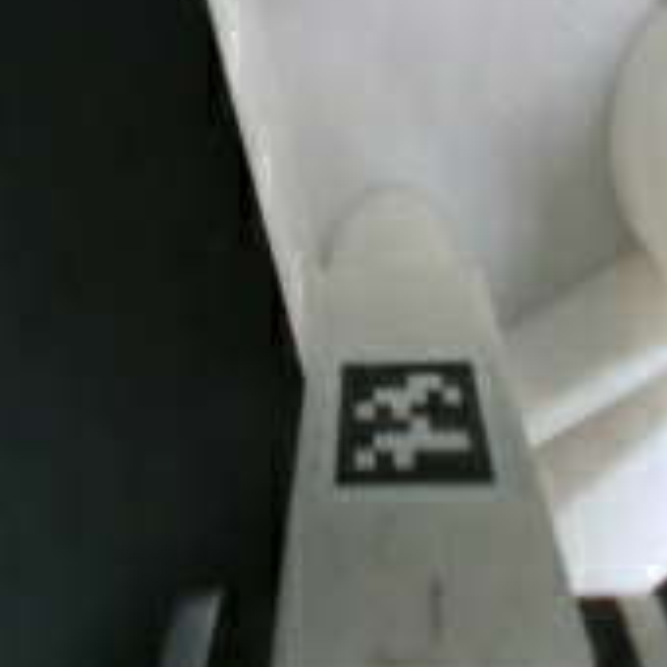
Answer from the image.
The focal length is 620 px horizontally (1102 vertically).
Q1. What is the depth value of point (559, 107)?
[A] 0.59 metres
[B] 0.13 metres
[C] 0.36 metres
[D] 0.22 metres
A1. [B]

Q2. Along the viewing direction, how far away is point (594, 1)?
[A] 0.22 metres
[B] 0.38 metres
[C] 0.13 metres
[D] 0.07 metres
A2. [C]

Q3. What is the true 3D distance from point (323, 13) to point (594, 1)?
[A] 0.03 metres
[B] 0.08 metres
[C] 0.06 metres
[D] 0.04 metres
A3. [C]

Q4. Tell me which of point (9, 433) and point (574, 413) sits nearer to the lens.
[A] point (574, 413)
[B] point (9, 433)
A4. [A]

